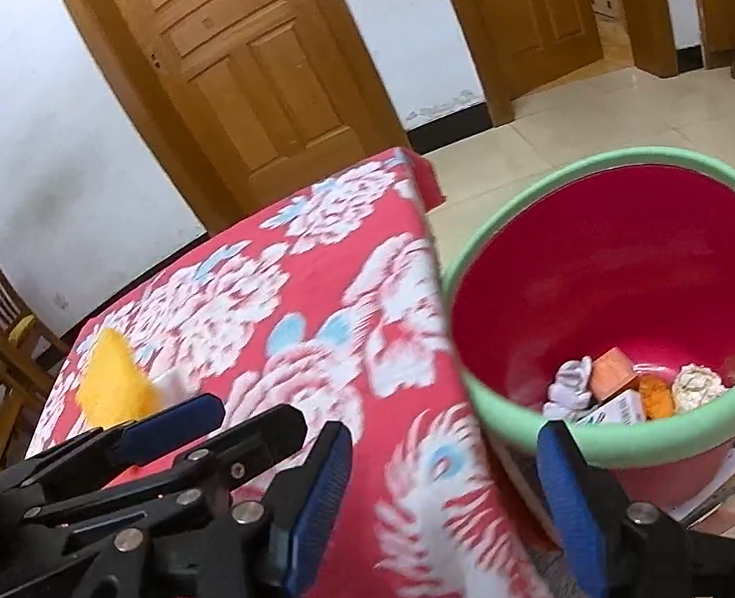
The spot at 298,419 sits 15.6 cm from the camera.
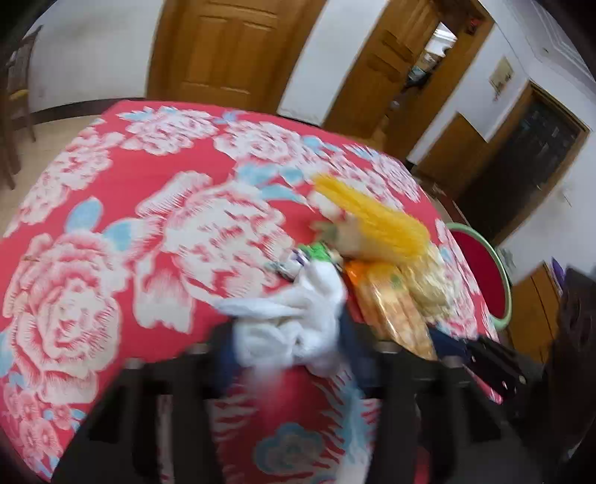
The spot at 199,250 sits 14.0 cm from the camera.
